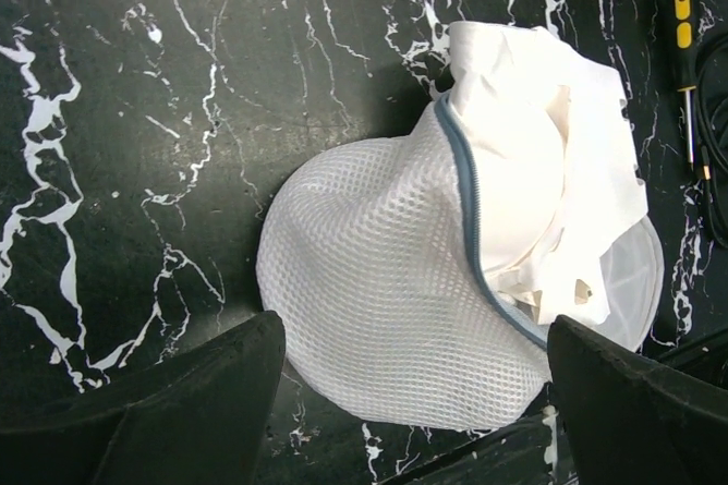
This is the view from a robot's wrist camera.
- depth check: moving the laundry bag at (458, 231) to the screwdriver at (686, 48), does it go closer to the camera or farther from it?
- Farther.
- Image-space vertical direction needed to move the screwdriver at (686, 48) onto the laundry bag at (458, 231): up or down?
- Down.
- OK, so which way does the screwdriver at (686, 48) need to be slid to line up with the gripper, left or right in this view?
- Left.
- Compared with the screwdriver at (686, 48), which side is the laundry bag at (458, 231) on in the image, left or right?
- Left.
